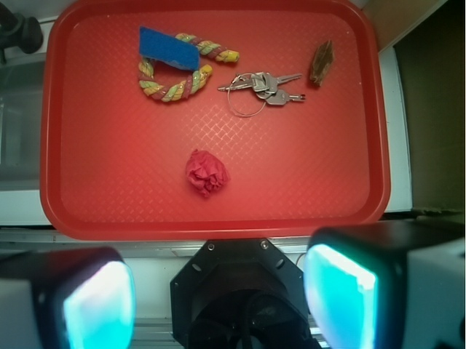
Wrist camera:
Is the blue sponge narrow enough for a 20 millimeters grip?
Options: No | Yes
Answer: No
Imagine someone sliding the red tray at (x=66, y=211) over to the blue sponge. Right or left, in the image?
Options: right | left
Answer: right
In the frame, which way do you look from the blue sponge to find the red tray at (x=66, y=211): down or up?
Options: up | down
Answer: down
